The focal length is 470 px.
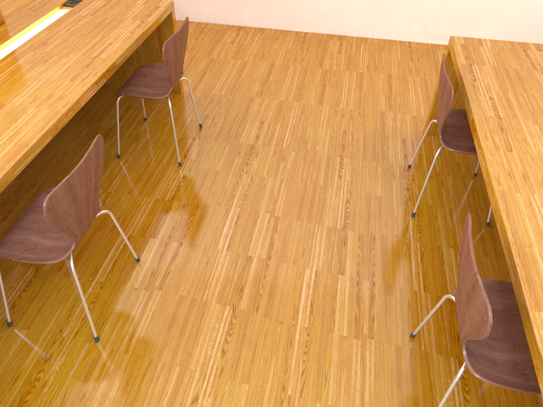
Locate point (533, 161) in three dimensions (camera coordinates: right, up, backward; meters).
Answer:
(0.95, 0.15, -1.70)

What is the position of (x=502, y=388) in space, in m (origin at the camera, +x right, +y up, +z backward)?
(0.83, -0.67, -1.69)

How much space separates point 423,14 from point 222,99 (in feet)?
6.26

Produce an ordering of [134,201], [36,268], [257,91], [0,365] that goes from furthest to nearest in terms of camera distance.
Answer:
[257,91] > [134,201] > [36,268] > [0,365]

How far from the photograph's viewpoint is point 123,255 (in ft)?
6.95

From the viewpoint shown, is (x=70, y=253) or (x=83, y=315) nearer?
(x=70, y=253)

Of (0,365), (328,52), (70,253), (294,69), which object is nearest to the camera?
(70,253)

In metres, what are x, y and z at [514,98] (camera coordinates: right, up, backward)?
(1.06, 0.46, -2.05)

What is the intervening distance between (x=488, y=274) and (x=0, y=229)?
225cm

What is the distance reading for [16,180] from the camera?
2491mm

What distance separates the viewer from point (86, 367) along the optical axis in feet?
5.61

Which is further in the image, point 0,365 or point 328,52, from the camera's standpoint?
point 328,52

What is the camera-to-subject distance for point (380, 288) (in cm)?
201

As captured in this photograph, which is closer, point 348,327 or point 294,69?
point 348,327

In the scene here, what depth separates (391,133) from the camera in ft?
9.61

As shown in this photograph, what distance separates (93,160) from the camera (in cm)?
157

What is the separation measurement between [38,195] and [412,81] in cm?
267

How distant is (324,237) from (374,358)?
0.65 metres

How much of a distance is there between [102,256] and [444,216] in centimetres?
166

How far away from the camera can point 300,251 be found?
7.10ft

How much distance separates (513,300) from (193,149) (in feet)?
6.07

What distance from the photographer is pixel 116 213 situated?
232cm

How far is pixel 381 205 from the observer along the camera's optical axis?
2.42 m
